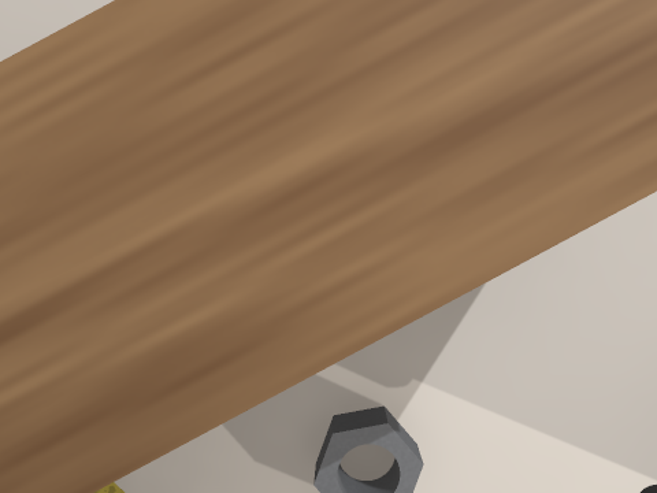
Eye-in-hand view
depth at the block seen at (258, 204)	0.064 m.
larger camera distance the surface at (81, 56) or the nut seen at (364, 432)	The nut seen at (364, 432).
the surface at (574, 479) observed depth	0.123 m.
